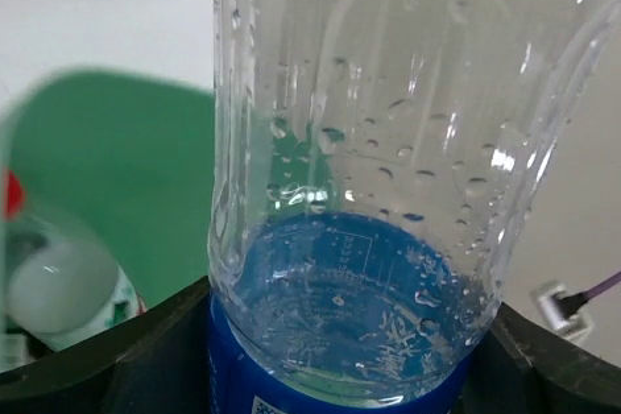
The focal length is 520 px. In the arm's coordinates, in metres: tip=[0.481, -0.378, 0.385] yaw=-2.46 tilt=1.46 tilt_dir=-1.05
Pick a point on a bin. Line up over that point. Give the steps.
Bin: pixel (104, 170)
Spot straight below the gripper: left of the picture
Gap right in the picture ≈ 0.027 m
Gap up in the picture ≈ 0.135 m
Picture right, in the arm's axes = (cos(yaw), sin(yaw)) = (cos(-2.46), sin(-2.46)) = (-0.777, -0.630)
Picture up, in the arm's axes = (-sin(yaw), cos(yaw)) = (0.630, -0.777)
Move = gap right × picture right + gap up × picture up = 0.027 × (-0.777, -0.630) + 0.135 × (0.630, -0.777) = (0.064, -0.122) m
New position = tip + move = (0.481, -0.378) + (0.064, -0.122) = (0.545, -0.500) m
Length of the move = √(0.064² + (-0.122)²) = 0.138 m
Lined up to begin with (within 0.02 m)? 0.138 ≥ 0.02, so no
